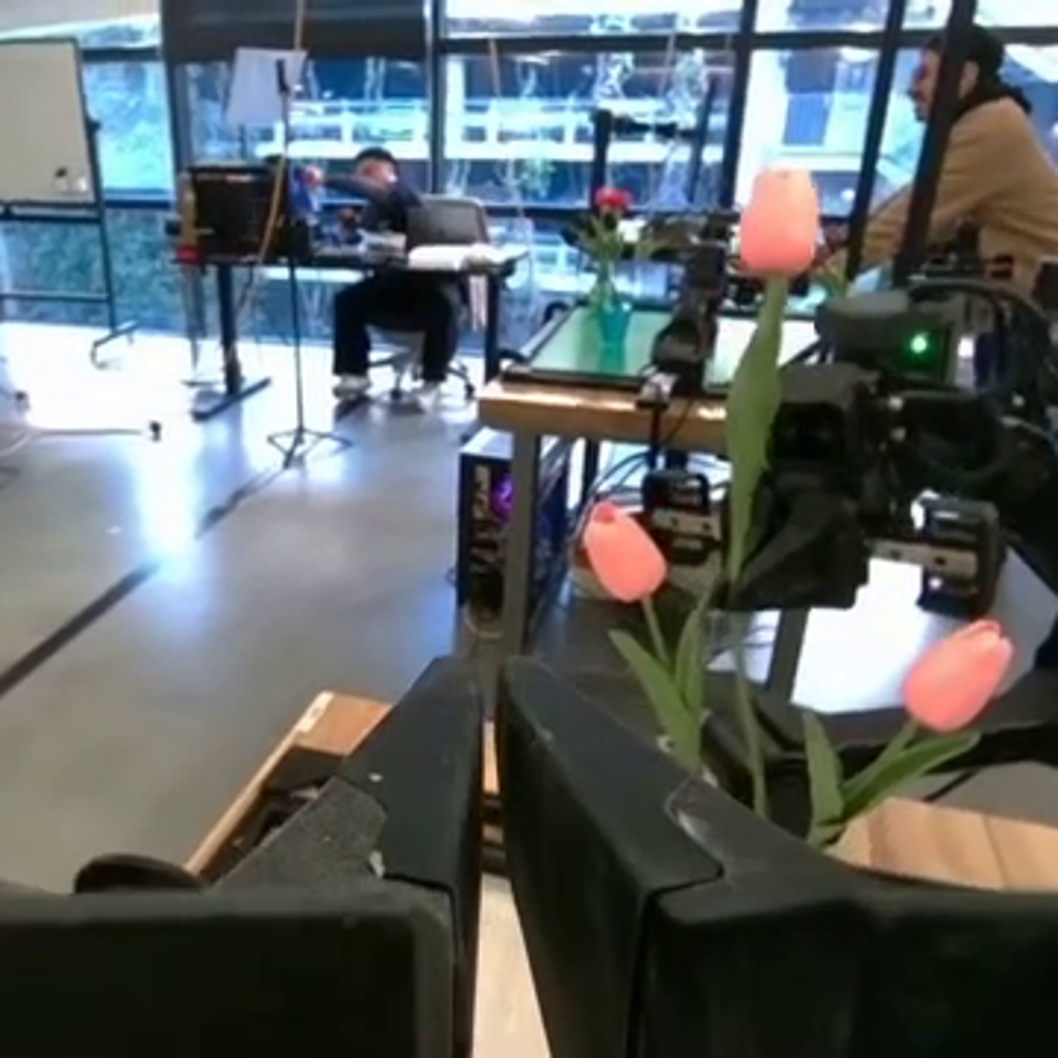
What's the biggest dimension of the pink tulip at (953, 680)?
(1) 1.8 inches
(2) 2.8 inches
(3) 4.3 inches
1
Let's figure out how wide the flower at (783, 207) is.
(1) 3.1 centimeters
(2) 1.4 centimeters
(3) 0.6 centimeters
1
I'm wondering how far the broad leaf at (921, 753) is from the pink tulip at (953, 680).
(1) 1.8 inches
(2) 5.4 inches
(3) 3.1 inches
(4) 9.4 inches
1
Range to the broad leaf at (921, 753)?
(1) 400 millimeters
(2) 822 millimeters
1
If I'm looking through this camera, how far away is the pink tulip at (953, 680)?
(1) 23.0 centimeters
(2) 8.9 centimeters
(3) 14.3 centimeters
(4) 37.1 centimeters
4
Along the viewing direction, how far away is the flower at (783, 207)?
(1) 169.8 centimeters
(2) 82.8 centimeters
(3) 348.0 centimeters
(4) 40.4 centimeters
4
